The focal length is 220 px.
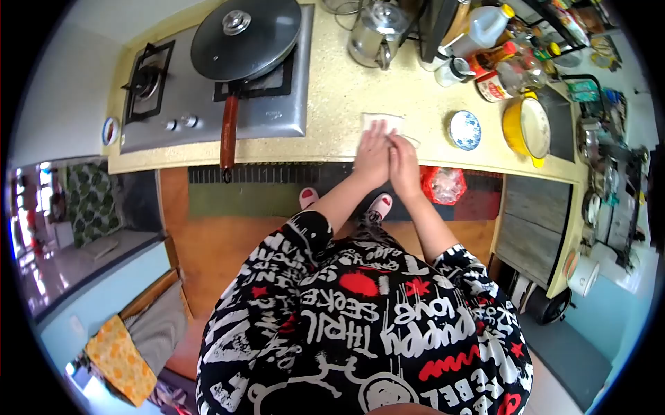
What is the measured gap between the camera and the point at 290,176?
1.390 meters

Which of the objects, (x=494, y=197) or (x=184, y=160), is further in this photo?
(x=494, y=197)

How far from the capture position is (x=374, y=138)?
0.521 meters

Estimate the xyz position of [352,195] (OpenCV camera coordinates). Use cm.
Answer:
(2.9, -0.5, 45.5)

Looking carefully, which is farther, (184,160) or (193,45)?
(184,160)

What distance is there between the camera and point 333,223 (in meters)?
0.420

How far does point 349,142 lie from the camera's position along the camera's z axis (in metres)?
0.540

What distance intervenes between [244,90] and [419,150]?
0.496m

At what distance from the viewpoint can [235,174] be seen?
1.380 meters

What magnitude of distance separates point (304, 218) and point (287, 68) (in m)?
0.401

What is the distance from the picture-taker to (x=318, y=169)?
139.3 centimetres

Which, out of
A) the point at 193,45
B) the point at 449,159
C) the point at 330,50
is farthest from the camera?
the point at 449,159

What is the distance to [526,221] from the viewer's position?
1.055 metres

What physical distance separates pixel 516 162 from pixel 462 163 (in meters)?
0.268

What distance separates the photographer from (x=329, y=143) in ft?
1.764

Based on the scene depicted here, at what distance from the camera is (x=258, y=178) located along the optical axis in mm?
1380

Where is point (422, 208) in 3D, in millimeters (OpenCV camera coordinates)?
(182, 23, 444)

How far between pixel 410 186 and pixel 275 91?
0.416 m

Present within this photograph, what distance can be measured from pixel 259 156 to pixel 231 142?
0.164 metres

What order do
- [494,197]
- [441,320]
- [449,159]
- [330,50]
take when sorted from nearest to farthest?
1. [441,320]
2. [330,50]
3. [449,159]
4. [494,197]

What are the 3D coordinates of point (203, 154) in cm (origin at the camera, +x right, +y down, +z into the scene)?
(-39.4, -12.7, 52.2)

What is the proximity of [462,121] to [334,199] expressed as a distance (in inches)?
17.32

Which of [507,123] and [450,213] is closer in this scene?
[507,123]
